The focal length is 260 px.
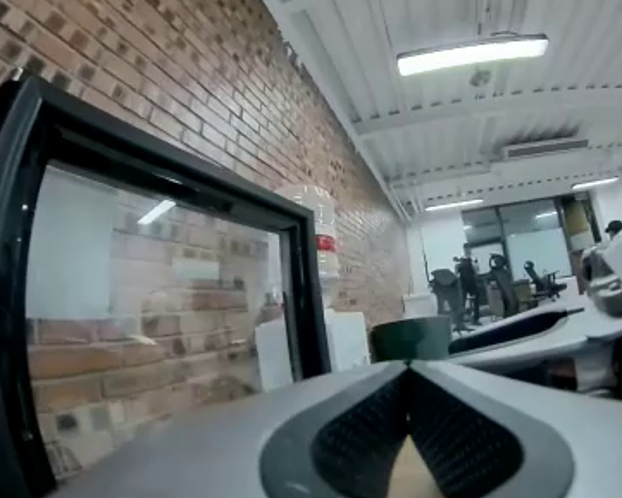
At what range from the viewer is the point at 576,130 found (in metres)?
2.29

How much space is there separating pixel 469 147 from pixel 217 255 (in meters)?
3.96

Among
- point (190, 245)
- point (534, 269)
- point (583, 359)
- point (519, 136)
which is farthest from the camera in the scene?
point (534, 269)

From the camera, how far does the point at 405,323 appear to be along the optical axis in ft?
6.20

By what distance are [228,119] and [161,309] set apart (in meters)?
0.92

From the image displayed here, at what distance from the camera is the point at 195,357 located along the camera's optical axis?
0.862ft

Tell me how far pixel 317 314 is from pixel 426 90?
2.80 m

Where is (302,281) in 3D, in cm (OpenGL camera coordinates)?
(-1.3, -4.8, -39.2)

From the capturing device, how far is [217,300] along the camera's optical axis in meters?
0.30

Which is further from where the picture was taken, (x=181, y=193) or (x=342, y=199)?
(x=342, y=199)

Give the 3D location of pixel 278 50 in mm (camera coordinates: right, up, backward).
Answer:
(-253, 1104, -1315)

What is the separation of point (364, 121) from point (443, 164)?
5.560 ft

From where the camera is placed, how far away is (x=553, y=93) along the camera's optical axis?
1.83 meters

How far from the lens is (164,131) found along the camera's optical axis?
72.4 centimetres

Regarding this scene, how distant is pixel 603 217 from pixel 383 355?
14.730 feet

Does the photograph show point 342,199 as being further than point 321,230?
Yes

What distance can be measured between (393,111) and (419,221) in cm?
202.7

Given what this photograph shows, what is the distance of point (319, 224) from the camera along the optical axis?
3.012 feet

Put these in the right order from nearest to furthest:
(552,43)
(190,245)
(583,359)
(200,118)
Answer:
(583,359)
(190,245)
(200,118)
(552,43)

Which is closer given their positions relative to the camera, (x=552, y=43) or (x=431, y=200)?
(x=552, y=43)

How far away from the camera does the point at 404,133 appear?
115.88 inches

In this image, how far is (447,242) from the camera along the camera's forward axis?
12.404 ft

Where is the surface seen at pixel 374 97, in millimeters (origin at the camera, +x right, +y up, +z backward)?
(582, 1586, -2429)
